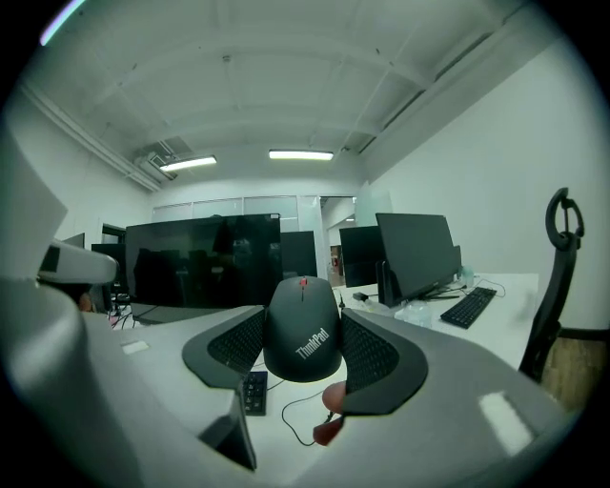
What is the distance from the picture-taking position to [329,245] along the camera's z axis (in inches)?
127.79

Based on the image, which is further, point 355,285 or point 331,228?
point 331,228

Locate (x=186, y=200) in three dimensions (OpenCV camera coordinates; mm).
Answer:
(-2679, -847, 2593)

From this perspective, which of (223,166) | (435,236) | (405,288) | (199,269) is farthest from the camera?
(223,166)

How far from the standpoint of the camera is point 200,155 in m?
2.674

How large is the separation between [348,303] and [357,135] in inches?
140.77

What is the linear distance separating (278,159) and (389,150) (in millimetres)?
2393

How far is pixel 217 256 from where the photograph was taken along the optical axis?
1.244ft

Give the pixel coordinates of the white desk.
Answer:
(286,457)

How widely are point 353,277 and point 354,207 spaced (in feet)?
9.199

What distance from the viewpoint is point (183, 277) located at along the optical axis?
35.2cm

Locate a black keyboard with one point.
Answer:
(254, 392)

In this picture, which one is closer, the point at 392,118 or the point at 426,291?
the point at 426,291

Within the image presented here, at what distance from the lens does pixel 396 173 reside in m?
2.291

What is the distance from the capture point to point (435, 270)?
56.0 centimetres

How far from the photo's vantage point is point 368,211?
8.944 ft

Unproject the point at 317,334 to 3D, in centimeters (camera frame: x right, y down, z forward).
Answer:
(0.7, 6.0, 8.1)

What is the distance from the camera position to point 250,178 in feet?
9.496

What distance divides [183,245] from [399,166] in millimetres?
3050

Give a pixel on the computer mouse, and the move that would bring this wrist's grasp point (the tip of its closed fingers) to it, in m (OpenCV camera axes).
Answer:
[302,334], offset (0.005, 0.006, -0.027)
